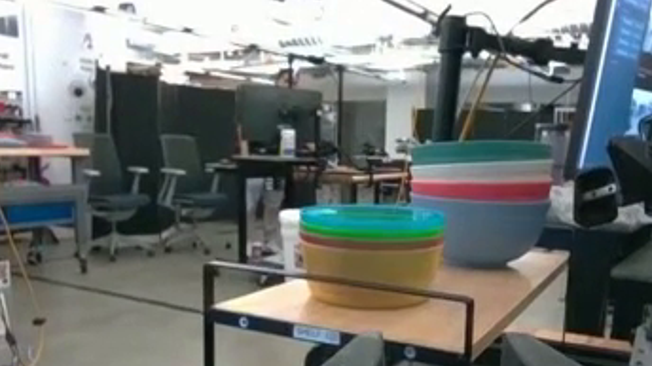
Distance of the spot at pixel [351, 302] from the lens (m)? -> 0.45 meters
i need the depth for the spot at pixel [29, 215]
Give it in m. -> 4.09 meters
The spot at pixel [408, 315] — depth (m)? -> 0.43 meters
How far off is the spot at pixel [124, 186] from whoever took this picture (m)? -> 4.41 meters
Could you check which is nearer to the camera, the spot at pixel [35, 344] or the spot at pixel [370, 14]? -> The spot at pixel [35, 344]
